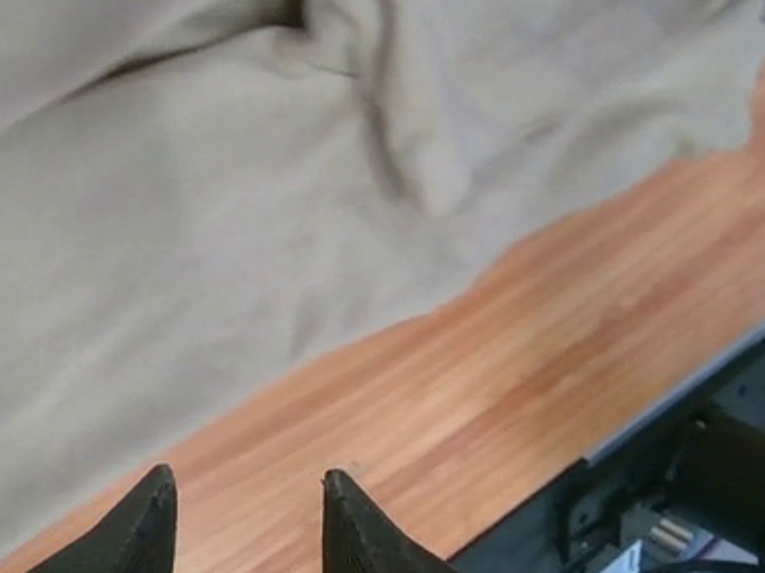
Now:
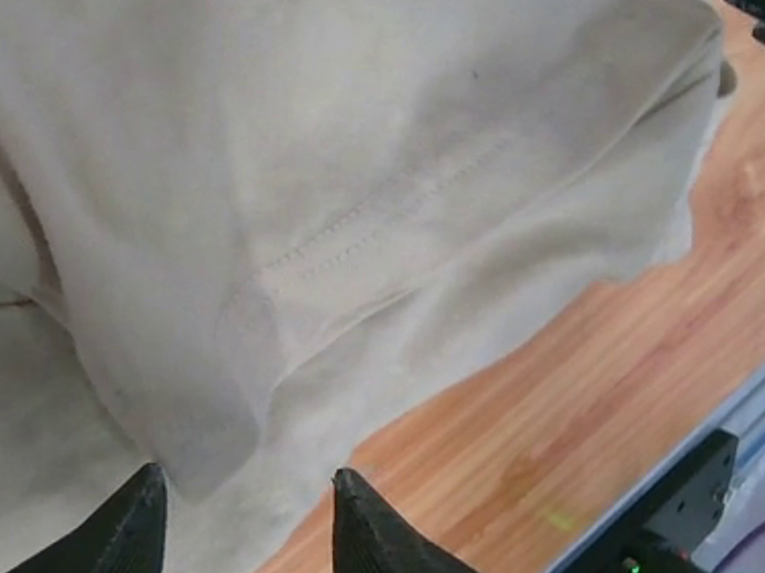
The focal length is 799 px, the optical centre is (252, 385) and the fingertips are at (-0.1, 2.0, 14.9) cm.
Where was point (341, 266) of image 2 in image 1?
[516, 90]
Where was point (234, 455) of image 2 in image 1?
[442, 202]
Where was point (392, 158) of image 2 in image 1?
[551, 22]
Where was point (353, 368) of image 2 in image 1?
[515, 175]
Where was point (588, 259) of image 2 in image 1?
[672, 119]
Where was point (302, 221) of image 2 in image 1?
[498, 53]
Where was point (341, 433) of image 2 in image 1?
[501, 218]
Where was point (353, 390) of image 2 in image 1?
[509, 189]
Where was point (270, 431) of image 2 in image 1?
[468, 198]
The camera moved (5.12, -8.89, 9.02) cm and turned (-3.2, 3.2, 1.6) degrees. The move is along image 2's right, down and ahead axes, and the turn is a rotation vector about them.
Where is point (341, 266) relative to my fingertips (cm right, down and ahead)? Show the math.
Same point in image 1: (516, 90)
Lens distortion: small
Corrected for the turn = (516, 90) rotated by (3.2, -3.2, -1.6) degrees = (464, 37)
Shift in y = 37 - 266 = -229 px
Pixels from centre = 37 - 385 = -348 px
Depth = (focal length * move down - pixels from centre * move ahead) / shift = (799 * (-8.89) - (-348) * 9.02) / (-229) = (-7103.11 - (-3138.96)) / (-229) = -3964.15 / (-229) = 17.3 cm
Right of the camera = (x - centre x) * depth / focal length = (341 - 252) * 17.3 / 799 = 1.9 cm
Down from the camera = (y - centre y) * depth / focal length = (266 - 385) * 17.3 / 799 = -2.6 cm
Offset = (right, down, depth) - fingertips = (1.9, -2.6, 17.3) - (-0.1, 2.0, 14.9) = (2.0, -4.6, 2.4) cm
Would closing now pinch that exact spot? no
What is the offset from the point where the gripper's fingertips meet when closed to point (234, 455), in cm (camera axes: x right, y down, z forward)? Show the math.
Same point in image 1: (442, 202)
Lens distortion: small
Corrected for the turn = (442, 202) rotated by (3.2, -3.2, -1.6) degrees = (392, 152)
Shift in y = 152 - 455 = -303 px
Pixels from centre = 152 - 385 = -233 px
Depth = (focal length * move down - pixels from centre * move ahead) / shift = (799 * (-8.89) - (-233) * 9.02) / (-303) = (-7103.11 - (-2101.66)) / (-303) = -5001.45 / (-303) = 16.5 cm
Right of the camera = (x - centre x) * depth / focal length = (234 - 252) * 16.5 / 799 = -0.4 cm
Down from the camera = (y - centre y) * depth / focal length = (455 - 385) * 16.5 / 799 = 1.4 cm
Offset = (right, down, depth) - fingertips = (-0.4, 1.4, 16.5) - (-0.1, 2.0, 14.9) = (-0.3, -0.6, 1.6) cm
Would closing now pinch that exact spot? maybe
